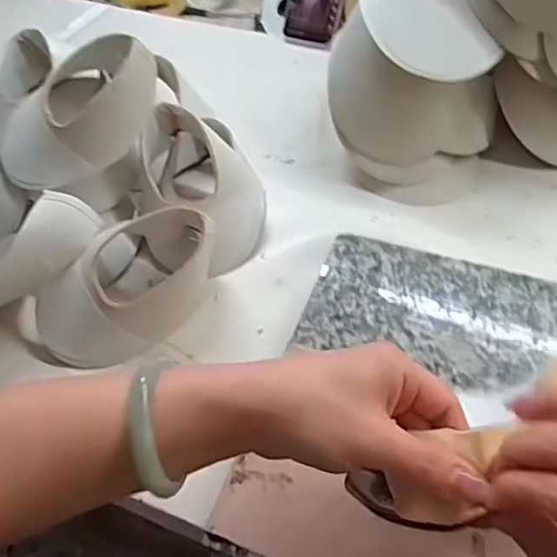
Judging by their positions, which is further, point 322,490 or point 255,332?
point 255,332

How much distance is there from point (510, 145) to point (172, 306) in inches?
15.51

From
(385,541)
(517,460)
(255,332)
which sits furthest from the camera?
(255,332)

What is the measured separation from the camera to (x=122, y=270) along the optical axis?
55.7 cm

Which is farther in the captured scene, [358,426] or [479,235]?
[479,235]

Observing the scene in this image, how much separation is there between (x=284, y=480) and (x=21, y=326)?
288 millimetres

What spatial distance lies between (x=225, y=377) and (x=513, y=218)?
0.380 m

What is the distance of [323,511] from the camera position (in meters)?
0.381

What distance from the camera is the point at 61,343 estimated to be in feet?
1.652

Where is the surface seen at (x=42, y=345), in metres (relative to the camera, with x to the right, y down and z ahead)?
(-0.204, 0.056, 0.512)

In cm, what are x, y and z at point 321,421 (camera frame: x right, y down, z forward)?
(2.1, 6.7, 26.7)

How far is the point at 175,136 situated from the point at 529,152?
0.382 m

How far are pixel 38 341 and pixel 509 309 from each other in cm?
40.8

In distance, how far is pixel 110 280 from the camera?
21.70 inches

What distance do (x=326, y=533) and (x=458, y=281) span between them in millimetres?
227

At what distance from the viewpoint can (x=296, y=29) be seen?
75.6 centimetres

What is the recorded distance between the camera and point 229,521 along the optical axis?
0.389 meters

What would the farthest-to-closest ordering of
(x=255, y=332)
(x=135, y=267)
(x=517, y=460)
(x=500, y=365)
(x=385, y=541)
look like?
(x=135, y=267), (x=255, y=332), (x=500, y=365), (x=385, y=541), (x=517, y=460)

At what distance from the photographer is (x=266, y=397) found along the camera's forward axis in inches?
10.84

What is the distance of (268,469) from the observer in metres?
0.405

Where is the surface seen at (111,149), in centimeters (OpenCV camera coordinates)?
(-15.4, -12.0, 52.0)

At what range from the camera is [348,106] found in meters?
0.563

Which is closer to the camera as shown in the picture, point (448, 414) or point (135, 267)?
point (448, 414)
